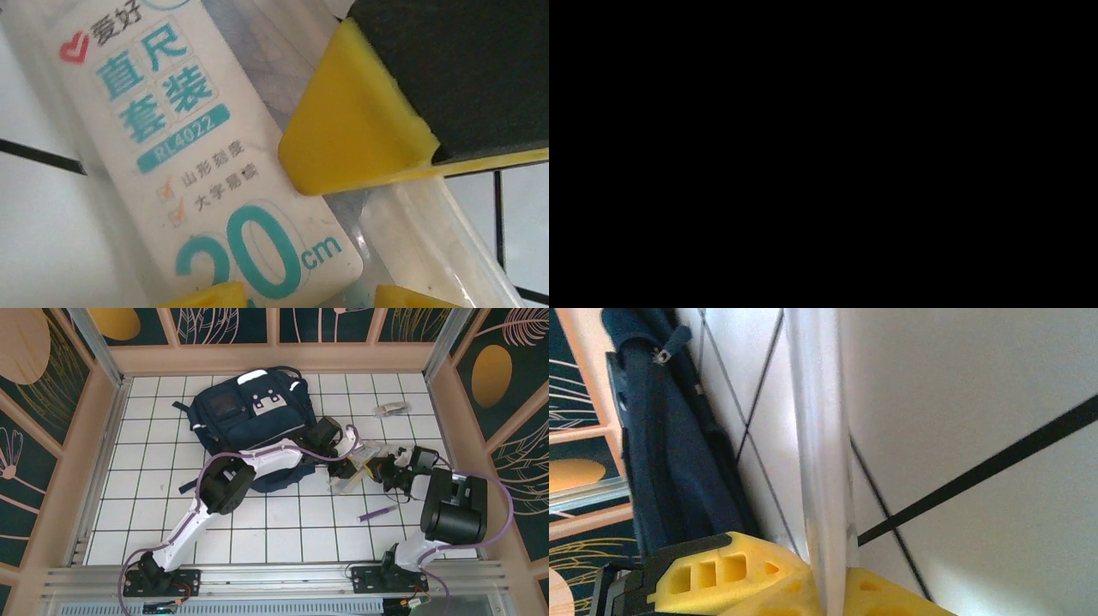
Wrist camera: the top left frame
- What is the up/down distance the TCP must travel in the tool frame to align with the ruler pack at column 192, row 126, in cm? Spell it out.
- Four centimetres up.
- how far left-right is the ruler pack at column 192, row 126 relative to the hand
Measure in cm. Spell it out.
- Three centimetres left.
